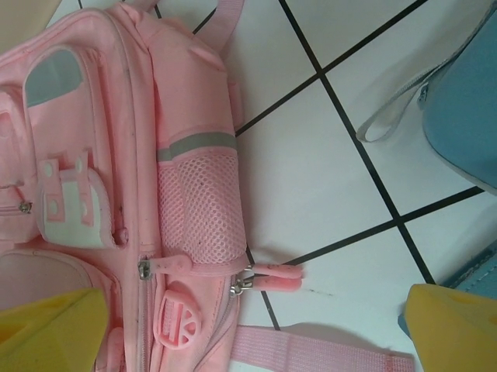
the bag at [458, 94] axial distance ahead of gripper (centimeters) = 6
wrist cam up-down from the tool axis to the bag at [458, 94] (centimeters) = 5 up
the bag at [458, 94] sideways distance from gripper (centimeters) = 8 right
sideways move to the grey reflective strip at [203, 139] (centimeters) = 3 left
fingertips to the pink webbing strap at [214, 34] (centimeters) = 3 left / 7 up / 20 forward
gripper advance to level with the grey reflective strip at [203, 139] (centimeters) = 11
